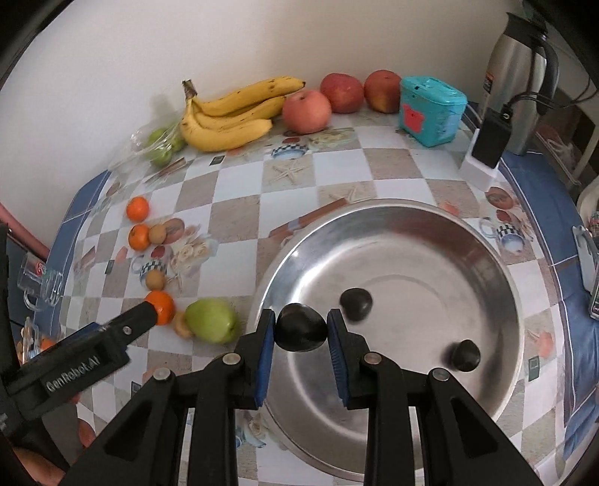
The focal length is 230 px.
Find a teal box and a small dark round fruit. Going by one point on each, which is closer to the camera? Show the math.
Teal box: at (431, 107), depth ≈ 20.4 cm
Small dark round fruit: at (356, 301), depth ≈ 17.3 cm
Comparison: 17.3 < 20.4
Closer: small dark round fruit
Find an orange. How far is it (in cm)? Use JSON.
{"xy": [163, 303], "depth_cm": 19.7}
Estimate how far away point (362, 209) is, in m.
0.193
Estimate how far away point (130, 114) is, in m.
0.346
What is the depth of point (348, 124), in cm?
30.7
